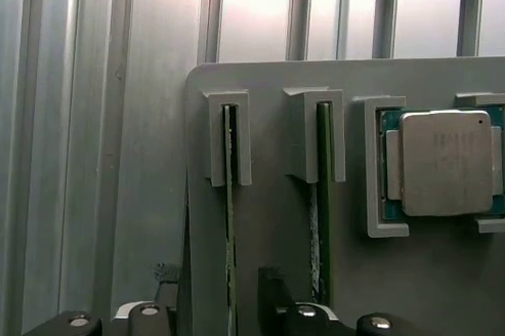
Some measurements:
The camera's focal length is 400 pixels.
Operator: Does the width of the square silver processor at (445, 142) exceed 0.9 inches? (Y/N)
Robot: Y.
